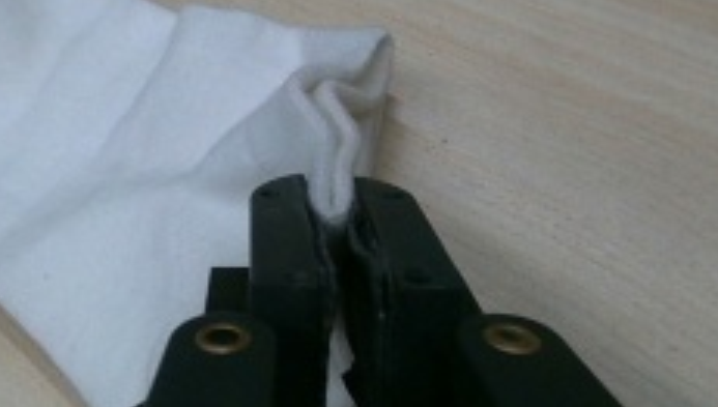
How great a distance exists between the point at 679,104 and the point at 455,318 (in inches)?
3.44

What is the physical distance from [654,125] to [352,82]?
0.061m

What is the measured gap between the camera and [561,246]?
0.130 meters

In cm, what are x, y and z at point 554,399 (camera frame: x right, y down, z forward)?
(1.7, 1.7, 6.4)

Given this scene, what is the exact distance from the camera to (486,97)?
146 millimetres

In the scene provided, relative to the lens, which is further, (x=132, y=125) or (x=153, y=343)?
(x=132, y=125)

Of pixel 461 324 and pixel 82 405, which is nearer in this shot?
pixel 461 324

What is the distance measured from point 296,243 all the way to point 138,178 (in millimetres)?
63

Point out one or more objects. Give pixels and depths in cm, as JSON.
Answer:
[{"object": "sock", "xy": [73, 175], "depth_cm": 14.5}]

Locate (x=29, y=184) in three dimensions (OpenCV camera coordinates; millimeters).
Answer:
(-77, -4, 148)

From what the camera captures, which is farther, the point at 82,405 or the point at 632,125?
the point at 632,125

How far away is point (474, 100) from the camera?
146 millimetres

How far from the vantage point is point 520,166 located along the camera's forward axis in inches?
5.43

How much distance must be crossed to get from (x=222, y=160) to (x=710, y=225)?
87 mm

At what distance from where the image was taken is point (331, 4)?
162 mm

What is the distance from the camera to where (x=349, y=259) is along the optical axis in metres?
0.090

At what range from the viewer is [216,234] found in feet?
0.361

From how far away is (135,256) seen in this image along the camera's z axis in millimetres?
117
